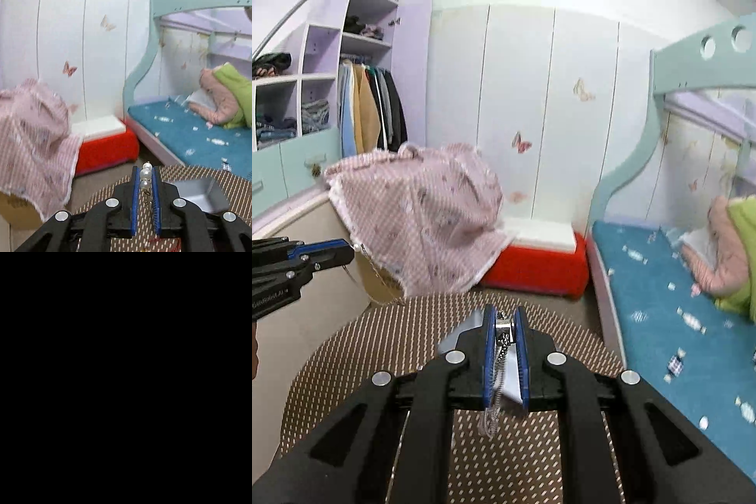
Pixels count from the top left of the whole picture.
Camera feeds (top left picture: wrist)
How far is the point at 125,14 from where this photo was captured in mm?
1226

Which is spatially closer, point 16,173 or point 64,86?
point 16,173

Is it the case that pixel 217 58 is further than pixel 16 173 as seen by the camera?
Yes

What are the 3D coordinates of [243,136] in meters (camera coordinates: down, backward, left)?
(0.084, -1.075, -0.947)

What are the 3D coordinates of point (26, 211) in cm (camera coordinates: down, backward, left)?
(51.7, -77.0, 63.8)

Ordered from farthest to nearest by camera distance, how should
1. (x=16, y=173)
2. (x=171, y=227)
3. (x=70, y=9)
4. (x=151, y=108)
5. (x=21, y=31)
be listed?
(x=151, y=108)
(x=70, y=9)
(x=21, y=31)
(x=16, y=173)
(x=171, y=227)

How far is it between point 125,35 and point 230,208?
1467mm

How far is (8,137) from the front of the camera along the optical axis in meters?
0.571

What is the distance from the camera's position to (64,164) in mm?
1076

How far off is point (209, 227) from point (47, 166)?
829 mm

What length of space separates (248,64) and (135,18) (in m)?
1.252

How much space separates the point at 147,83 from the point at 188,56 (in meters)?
0.623

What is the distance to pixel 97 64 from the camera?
134.8 centimetres

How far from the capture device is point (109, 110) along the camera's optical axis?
1580 mm

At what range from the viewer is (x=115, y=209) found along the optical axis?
0.073m

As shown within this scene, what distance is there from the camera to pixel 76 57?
124.8 cm

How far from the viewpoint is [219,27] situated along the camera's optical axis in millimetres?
1491
